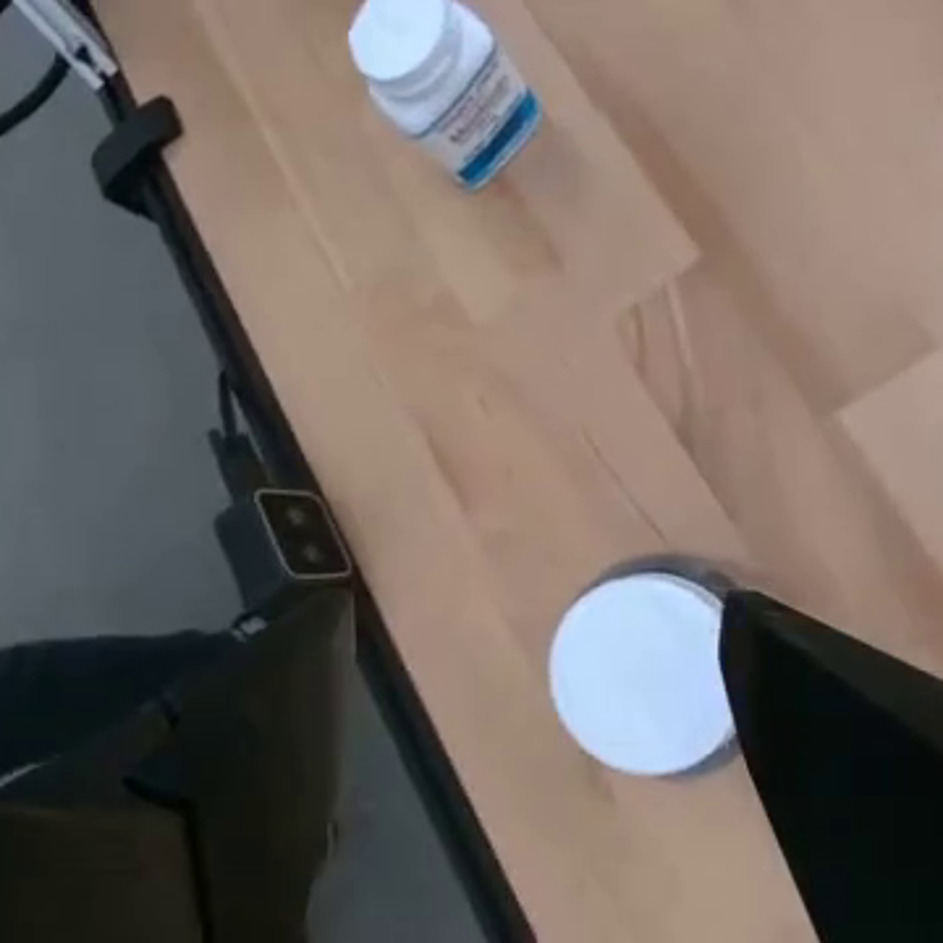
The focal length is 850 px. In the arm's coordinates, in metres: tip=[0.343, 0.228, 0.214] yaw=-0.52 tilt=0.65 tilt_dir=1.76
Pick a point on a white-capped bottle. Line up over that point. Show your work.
White-capped bottle: at (640, 674)
Going straight down, the gripper lands at: (771, 594)
Offset right in the picture ~ -0.018 m
Offset up in the picture ~ -0.018 m
Picture right, in the arm's axes = (cos(yaw), sin(yaw)) = (cos(-0.52), sin(-0.52)) = (0.868, -0.497)
Picture up, in the arm's axes = (-sin(yaw), cos(yaw)) = (0.497, 0.868)
Move = offset right * picture right + offset up * picture up = -0.018 * (0.868, -0.497) + (-0.018) * (0.497, 0.868) = (-0.025, -0.007) m
Target = tip + move = (0.343, 0.228) + (-0.025, -0.007) = (0.318, 0.221) m
Length of the move = sqrt((-0.025)**2 + (-0.007)**2) = 0.026 m
Lined up before moving (within 0.02 m)? 0.026 >= 0.02, so no
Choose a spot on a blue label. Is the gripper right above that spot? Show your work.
Blue label: at (501, 137)
Going straight down, the gripper lands at: (771, 594)
Offset right in the picture ~ -0.097 m
Offset up in the picture ~ 0.190 m
Picture right, in the arm's axes = (cos(yaw), sin(yaw)) = (cos(-0.52), sin(-0.52)) = (0.868, -0.497)
Picture up, in the arm's axes = (-sin(yaw), cos(yaw)) = (0.497, 0.868)
Move = offset right * picture right + offset up * picture up = -0.097 * (0.868, -0.497) + 0.190 * (0.497, 0.868) = (0.010, 0.213) m
Target = tip + move = (0.343, 0.228) + (0.010, 0.213) = (0.353, 0.441) m
Length of the move = sqrt(0.010**2 + 0.213**2) = 0.213 m
Lined up (within 0.02 m)? 0.213 >= 0.02, so no
